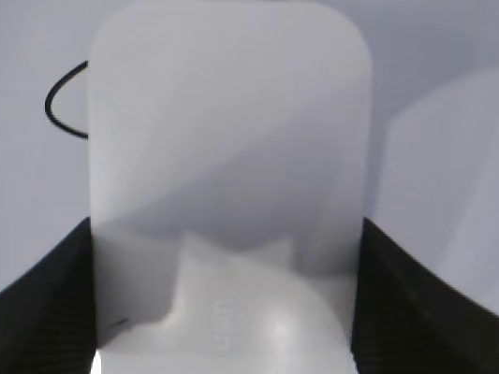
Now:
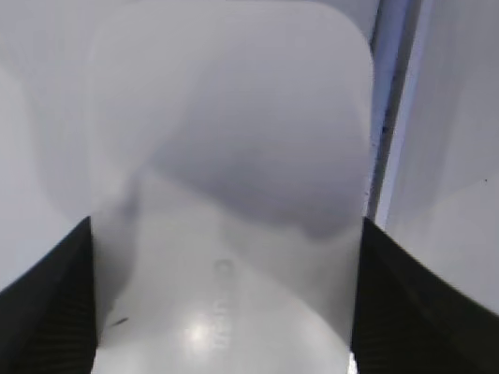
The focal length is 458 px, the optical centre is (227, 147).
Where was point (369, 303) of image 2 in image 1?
on the gripper
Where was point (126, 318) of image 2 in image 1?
moved
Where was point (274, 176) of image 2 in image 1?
out of view
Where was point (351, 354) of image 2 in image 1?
moved
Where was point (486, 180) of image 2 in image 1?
out of view
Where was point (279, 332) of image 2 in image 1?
out of view
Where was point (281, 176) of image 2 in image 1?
out of view
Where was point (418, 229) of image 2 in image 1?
out of view
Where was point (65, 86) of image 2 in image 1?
hidden
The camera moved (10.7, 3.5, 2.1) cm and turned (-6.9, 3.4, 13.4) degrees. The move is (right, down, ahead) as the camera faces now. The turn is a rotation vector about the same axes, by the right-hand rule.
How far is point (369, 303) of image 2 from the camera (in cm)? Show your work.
Same point in image 1: it moves with the camera, so can't triangulate
Depth by eye: about 9.7 cm
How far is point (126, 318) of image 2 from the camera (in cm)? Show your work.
Same point in image 1: it moved, so can't triangulate
Depth by eye: about 10.7 cm
